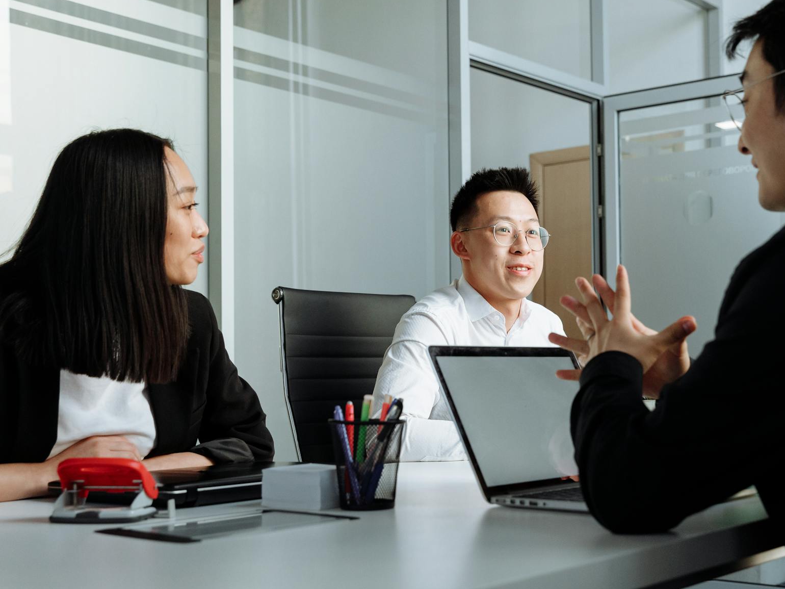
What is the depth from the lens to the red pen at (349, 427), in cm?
112.1
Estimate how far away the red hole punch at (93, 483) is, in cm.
108.4
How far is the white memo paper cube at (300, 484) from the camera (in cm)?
113.3
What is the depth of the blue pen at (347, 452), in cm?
110.6
